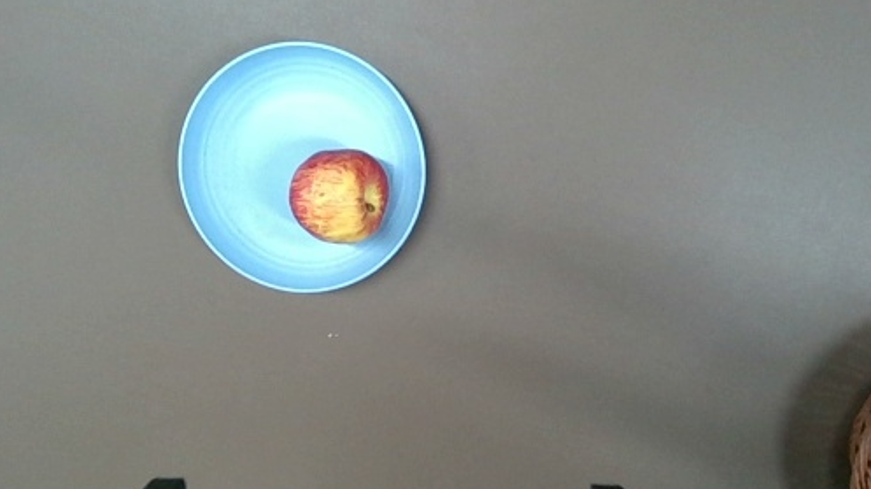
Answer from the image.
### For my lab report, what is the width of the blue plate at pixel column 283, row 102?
0.199 m

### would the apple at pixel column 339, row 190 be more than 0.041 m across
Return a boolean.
true

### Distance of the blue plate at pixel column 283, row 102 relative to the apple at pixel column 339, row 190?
0.108 m

